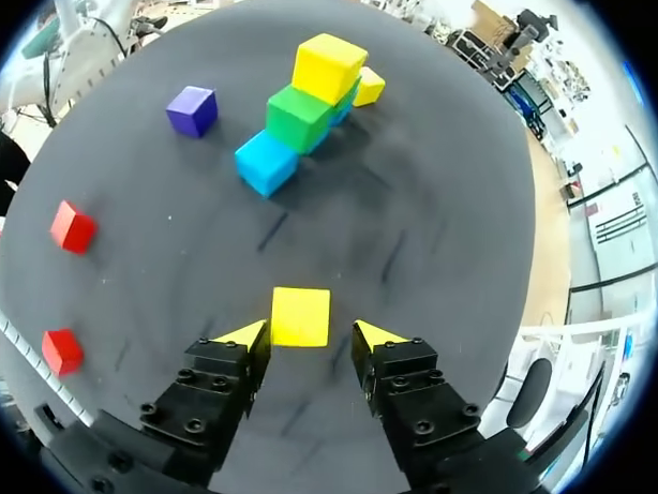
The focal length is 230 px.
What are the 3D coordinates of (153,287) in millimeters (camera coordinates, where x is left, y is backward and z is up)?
(119, -119, -29)

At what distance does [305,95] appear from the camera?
0.11 meters

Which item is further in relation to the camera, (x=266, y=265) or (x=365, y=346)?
(x=266, y=265)

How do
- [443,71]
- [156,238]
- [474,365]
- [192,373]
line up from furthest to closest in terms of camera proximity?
1. [443,71]
2. [474,365]
3. [156,238]
4. [192,373]

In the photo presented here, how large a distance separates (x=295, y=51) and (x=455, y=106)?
0.23 m

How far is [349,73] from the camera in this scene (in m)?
0.09

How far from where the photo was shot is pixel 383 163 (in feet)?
0.60

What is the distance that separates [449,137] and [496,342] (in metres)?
0.24

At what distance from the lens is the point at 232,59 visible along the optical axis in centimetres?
17.4

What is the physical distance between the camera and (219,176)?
14.6 cm

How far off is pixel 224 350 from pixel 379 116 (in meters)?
0.23

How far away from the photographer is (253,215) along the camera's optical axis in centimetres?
14.7

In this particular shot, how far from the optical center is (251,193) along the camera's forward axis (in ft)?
0.49

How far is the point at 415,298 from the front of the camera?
16.3 centimetres

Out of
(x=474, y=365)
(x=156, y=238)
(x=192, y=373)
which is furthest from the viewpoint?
(x=474, y=365)

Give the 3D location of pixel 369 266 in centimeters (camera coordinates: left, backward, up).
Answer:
(-2.9, -16.0, -1.4)

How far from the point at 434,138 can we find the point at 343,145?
4.55 inches

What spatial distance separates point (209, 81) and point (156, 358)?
253 millimetres

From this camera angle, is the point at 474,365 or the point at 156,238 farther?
the point at 474,365

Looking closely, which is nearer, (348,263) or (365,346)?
(365,346)

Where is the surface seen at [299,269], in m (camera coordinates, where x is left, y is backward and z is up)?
(0.019, -0.147, -0.015)

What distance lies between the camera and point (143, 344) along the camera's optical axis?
107 mm

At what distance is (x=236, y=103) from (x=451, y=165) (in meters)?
0.23
